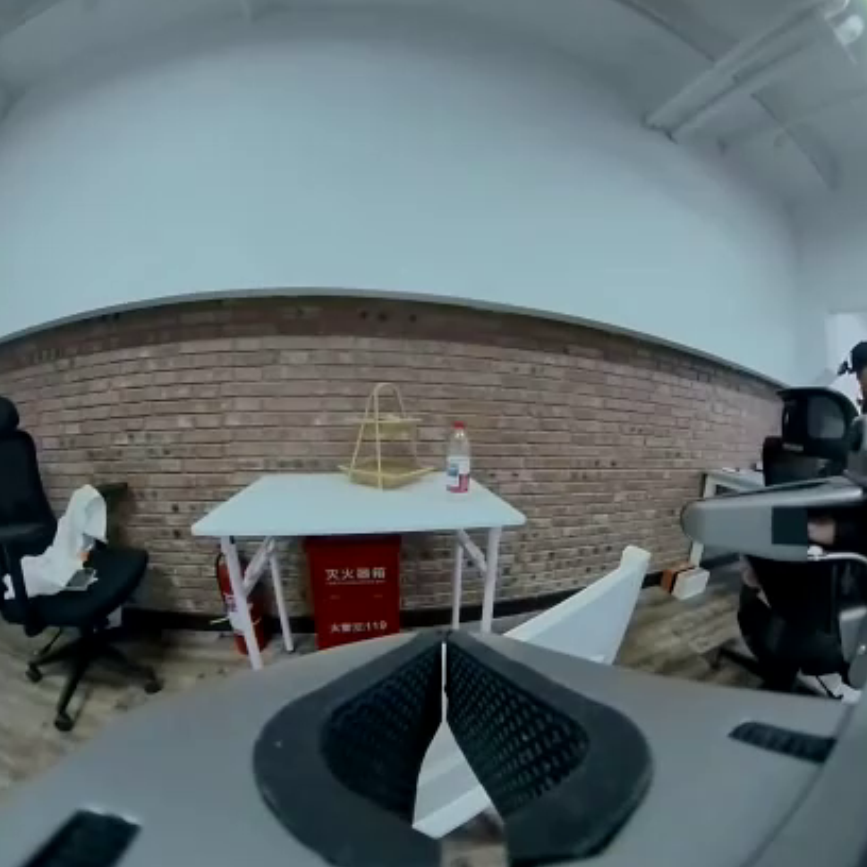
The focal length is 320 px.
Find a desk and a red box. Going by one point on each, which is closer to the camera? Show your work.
Desk: pixel (360, 504), depth: about 85.0 cm
Red box: pixel (353, 585), depth: about 114.9 cm
Depths: 85.0 < 114.9
Answer: desk
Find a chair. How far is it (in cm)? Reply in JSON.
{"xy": [593, 610], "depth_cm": 30.5}
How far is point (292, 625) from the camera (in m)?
1.319
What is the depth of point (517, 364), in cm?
129.3
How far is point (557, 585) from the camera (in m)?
1.572
